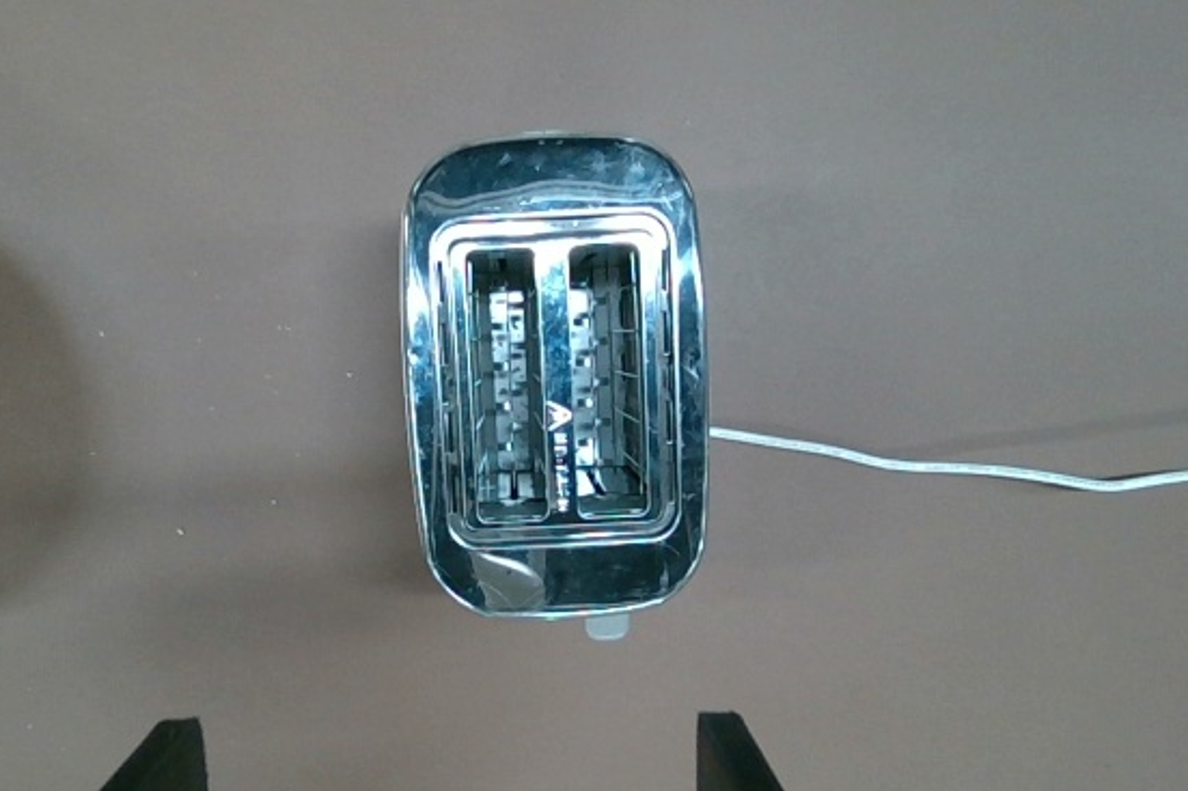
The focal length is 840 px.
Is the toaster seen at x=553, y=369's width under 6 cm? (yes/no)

no

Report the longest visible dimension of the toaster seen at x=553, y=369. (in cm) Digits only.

24.6

